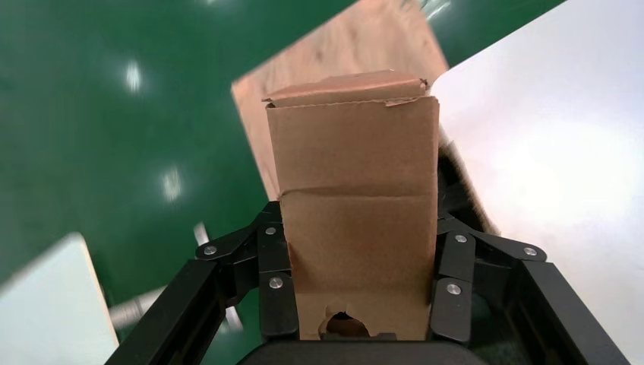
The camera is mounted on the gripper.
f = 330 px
Compared to the spot at column 566, row 70, how much farther from the lens is the spot at column 156, row 164? Answer in a sentence.
Answer:
The spot at column 156, row 164 is more remote from the camera than the spot at column 566, row 70 by 15.7 cm.
In this picture, how far from the camera is the spot at column 115, row 103? Answer in a sentence.
Answer:
The z-distance from the camera to the spot at column 115, row 103 is 65.1 cm.
Compute the depth of the spot at column 93, row 111 in camera coordinates. Answer in a sentence.
Answer:
Looking through the camera, the spot at column 93, row 111 is about 66.8 cm away.
